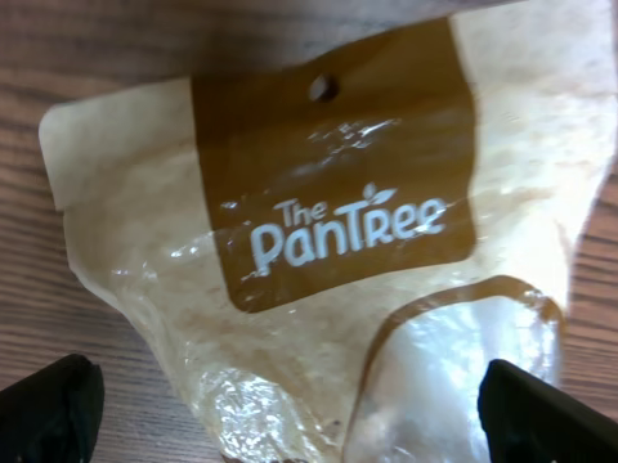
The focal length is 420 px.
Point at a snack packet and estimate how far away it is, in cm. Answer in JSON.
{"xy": [326, 210], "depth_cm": 11.7}
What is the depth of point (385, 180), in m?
0.116
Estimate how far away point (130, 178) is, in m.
0.118
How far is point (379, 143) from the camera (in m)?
0.114
